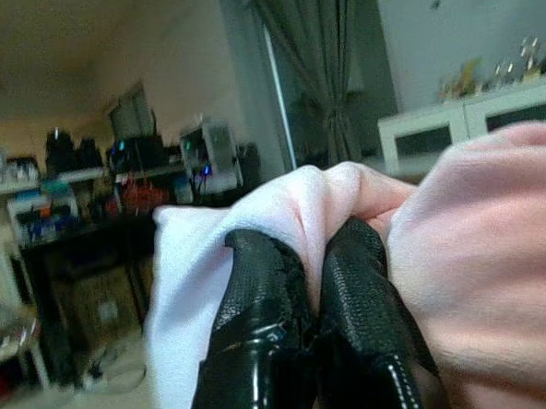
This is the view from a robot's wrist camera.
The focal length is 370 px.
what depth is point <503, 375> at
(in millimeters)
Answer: 61 mm
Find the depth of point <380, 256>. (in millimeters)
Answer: 73 mm
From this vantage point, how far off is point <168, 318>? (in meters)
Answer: 0.109 m
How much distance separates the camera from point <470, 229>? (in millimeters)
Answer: 71 mm
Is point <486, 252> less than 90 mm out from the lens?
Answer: yes
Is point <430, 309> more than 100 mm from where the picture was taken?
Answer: no
